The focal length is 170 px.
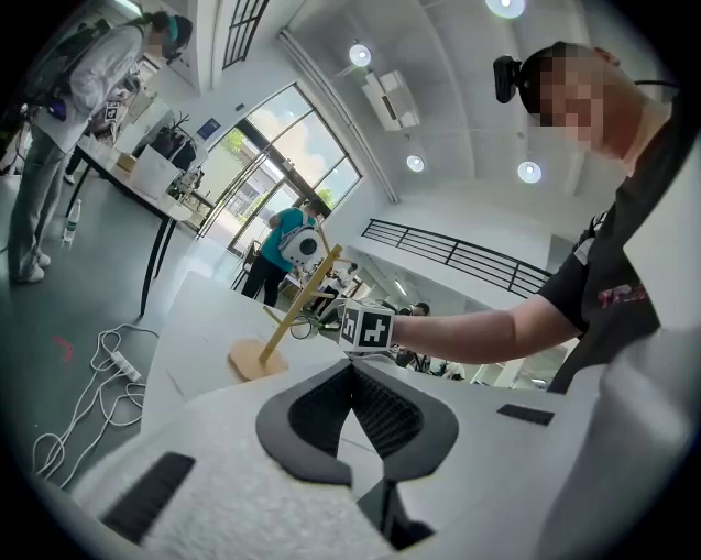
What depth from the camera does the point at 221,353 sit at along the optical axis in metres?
0.286

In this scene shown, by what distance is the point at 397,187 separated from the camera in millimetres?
5243

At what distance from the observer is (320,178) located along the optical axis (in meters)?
4.163

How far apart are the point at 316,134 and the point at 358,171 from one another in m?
1.646

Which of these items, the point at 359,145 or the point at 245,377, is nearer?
the point at 245,377

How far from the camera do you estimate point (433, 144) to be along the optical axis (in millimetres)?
3385

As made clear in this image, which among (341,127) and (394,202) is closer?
(341,127)

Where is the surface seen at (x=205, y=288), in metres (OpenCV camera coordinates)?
(-0.462, 0.030, 0.431)

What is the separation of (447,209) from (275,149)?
473.5 cm

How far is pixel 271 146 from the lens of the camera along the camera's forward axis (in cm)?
306.4

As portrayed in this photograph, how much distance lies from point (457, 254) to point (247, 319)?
14.035 ft

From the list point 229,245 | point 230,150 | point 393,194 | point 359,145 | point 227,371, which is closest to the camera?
point 227,371

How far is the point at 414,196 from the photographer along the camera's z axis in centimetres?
498.7

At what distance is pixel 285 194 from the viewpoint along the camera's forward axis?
3.868 m

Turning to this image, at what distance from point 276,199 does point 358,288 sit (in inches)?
147.55

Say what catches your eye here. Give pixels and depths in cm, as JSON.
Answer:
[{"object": "tree", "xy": [288, 319], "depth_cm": 35.4}]

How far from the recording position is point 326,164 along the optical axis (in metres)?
4.068

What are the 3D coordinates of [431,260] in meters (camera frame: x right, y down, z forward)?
(2.035, -0.492, 3.895)
